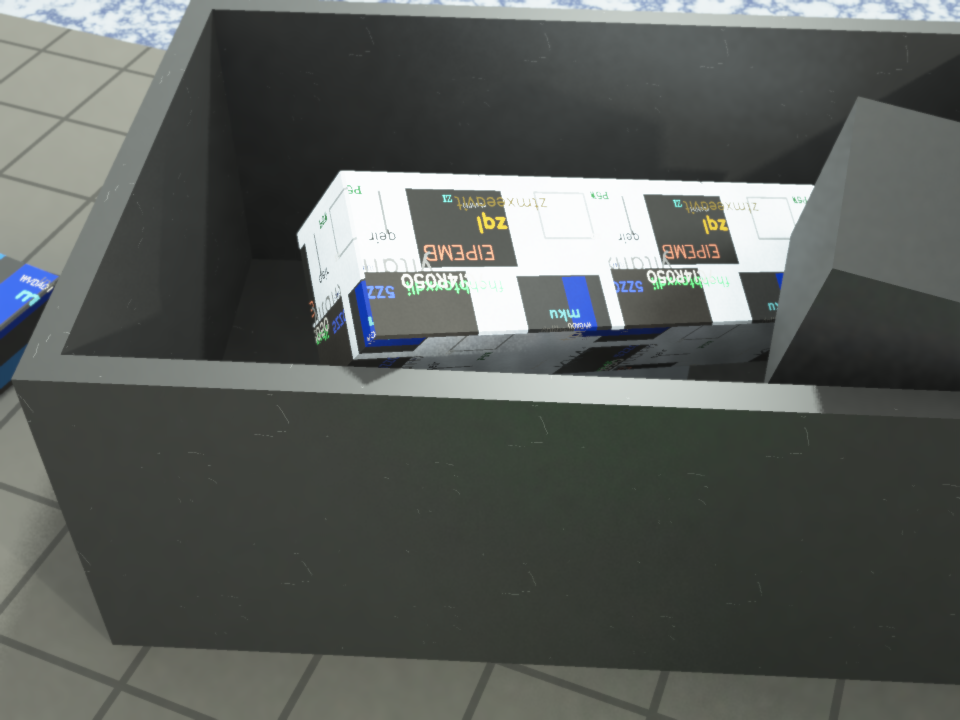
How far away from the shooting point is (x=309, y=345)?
46.7 cm

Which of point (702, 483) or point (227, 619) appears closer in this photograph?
point (702, 483)

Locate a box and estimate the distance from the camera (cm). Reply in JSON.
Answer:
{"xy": [544, 272], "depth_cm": 31.9}

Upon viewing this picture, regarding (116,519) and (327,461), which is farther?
(116,519)

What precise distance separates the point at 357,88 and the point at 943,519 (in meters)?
0.26

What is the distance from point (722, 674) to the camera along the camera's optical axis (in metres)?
0.37

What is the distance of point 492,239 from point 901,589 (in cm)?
15.3

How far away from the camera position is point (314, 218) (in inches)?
12.61

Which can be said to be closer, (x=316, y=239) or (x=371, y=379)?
(x=371, y=379)

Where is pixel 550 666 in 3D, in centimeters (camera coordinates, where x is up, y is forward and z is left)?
(-9.7, 36.8, -2.2)

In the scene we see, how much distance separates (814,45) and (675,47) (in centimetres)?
5.0

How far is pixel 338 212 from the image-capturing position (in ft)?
1.00

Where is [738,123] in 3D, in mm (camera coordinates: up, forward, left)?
(91, 447, -99)

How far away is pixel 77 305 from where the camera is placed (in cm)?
30.8

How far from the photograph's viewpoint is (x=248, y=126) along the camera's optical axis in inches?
18.05

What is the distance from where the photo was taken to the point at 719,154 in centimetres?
45.7

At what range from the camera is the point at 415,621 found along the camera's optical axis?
0.35 m

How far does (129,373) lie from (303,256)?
0.06 metres
